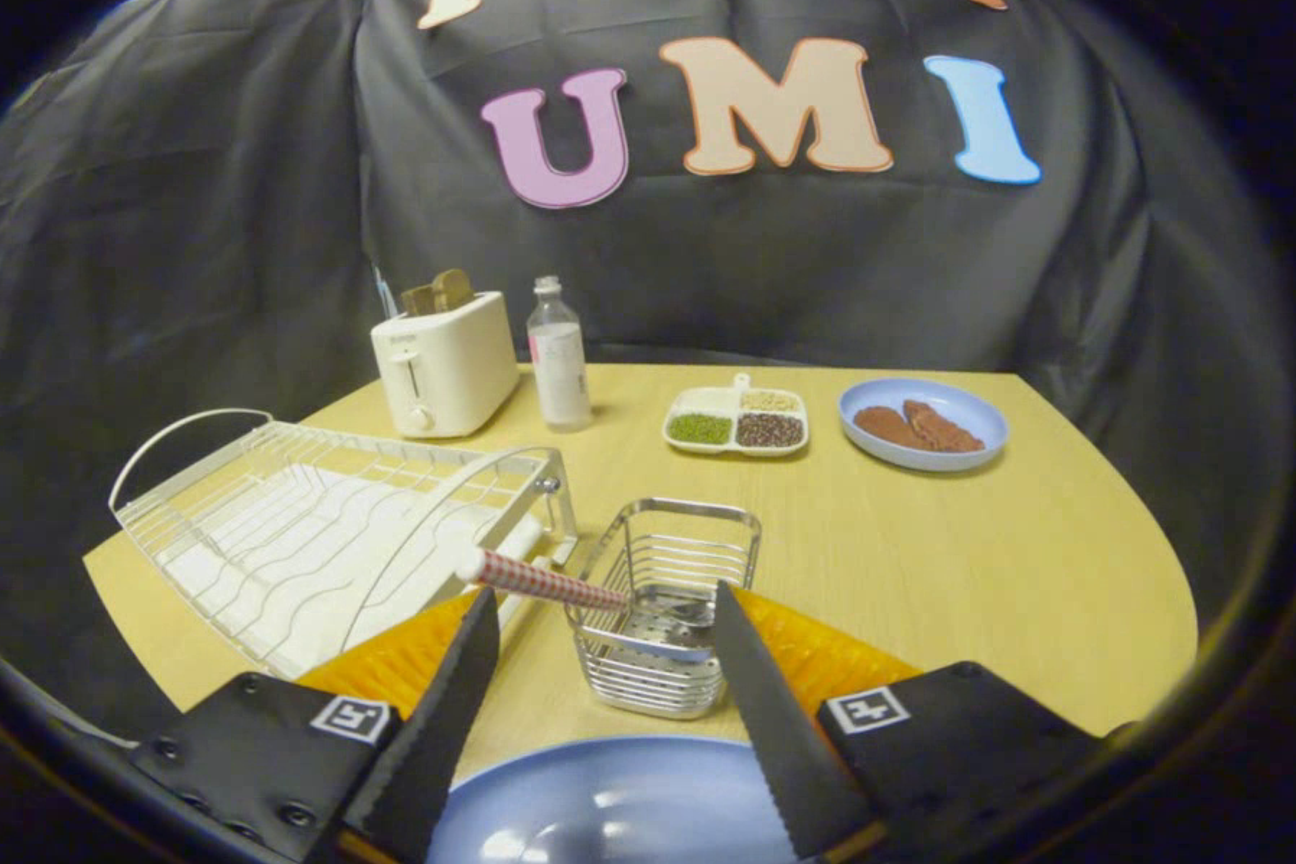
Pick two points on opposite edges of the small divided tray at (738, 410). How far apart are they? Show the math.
True size ≈ 16.1 cm
Edge pixels: (667, 414), (806, 414)
Apparent size = 806 - 667 = 139 px
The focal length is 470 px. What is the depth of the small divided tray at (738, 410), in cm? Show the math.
Distance from the camera = focal length × true size / apparent size = 470 × 16.1 / 139 = 54.4 cm
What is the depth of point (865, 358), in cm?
73.0
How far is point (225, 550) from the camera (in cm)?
36.5
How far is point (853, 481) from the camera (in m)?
0.40
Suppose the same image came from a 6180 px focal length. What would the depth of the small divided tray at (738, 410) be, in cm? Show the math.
Distance from the camera = focal length × true size / apparent size = 6180 × 16.1 / 139 = 715.8 cm
